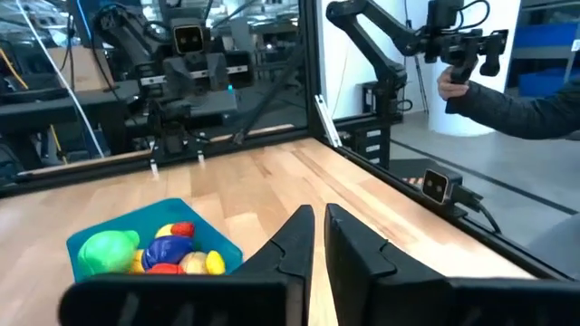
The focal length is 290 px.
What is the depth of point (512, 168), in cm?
246.1
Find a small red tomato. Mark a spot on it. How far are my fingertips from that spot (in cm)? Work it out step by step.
Where the fingertips would meet: pixel (320, 217), depth ≈ 11.0 cm
Small red tomato: pixel (182, 229), depth ≈ 33.7 cm
Ahead = object depth - fingertip depth = 33.7 - 11.0 = 22.7 cm
Right of the fingertips ≈ -13.7 cm
Down from the fingertips ≈ 5.4 cm
Distance = √(ahead² + right² + down²) = √(22.7² + (-13.7)² + 5.4²) = 27.1 cm
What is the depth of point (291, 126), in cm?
85.9
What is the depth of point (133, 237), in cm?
32.3
